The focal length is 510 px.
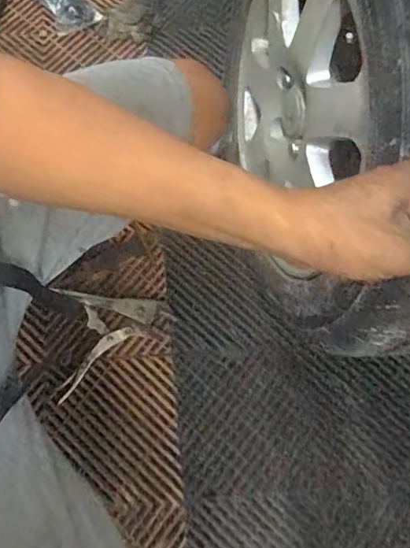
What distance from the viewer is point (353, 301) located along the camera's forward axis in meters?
0.519

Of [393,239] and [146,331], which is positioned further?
[146,331]

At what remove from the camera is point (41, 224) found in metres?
0.519

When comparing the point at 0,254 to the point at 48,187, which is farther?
the point at 0,254

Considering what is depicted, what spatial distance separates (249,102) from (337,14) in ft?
1.011

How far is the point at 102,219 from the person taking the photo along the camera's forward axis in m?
0.549

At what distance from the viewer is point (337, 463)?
85.9 centimetres

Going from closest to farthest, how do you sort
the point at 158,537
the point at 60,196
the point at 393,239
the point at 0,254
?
1. the point at 393,239
2. the point at 60,196
3. the point at 0,254
4. the point at 158,537

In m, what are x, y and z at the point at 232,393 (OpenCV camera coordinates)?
(0.038, 0.177, 0.850)

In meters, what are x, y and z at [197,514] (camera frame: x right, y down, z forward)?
(-0.018, 0.330, 0.805)

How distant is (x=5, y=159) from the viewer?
1.057ft

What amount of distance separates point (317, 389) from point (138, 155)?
2.124ft

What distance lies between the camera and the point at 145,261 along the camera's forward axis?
84.4cm

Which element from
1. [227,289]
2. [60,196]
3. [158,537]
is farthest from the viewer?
[227,289]

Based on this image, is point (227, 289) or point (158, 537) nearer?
point (158, 537)

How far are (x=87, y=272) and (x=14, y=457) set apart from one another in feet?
1.145

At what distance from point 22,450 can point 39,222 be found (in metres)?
0.219

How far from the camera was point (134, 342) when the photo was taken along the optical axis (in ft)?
2.719

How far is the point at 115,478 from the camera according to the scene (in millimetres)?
796

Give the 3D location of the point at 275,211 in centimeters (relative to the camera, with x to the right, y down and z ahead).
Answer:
(4.4, -4.1, 33.0)

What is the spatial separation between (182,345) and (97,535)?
347 millimetres

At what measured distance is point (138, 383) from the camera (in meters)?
0.827

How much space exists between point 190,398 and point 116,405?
113mm
